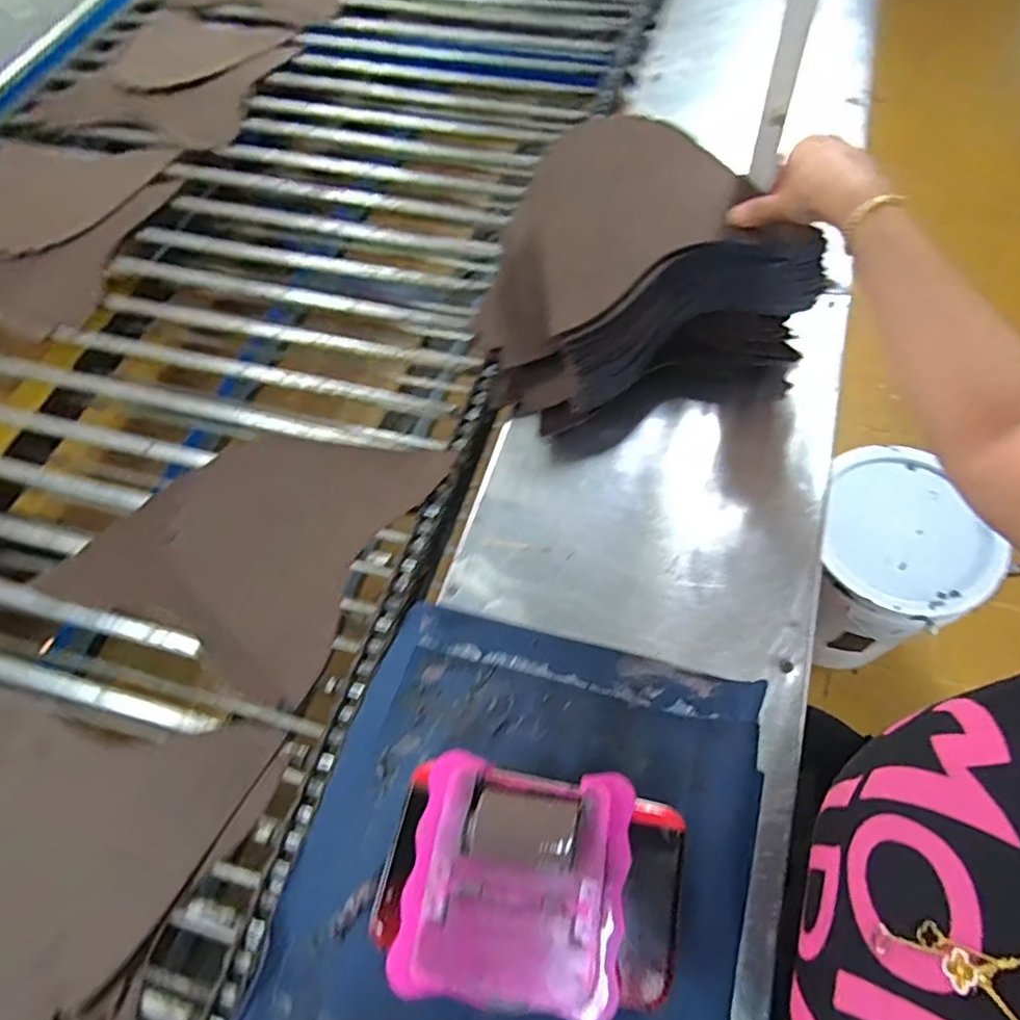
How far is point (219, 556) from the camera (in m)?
0.552
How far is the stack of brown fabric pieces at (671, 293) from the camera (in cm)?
57.9
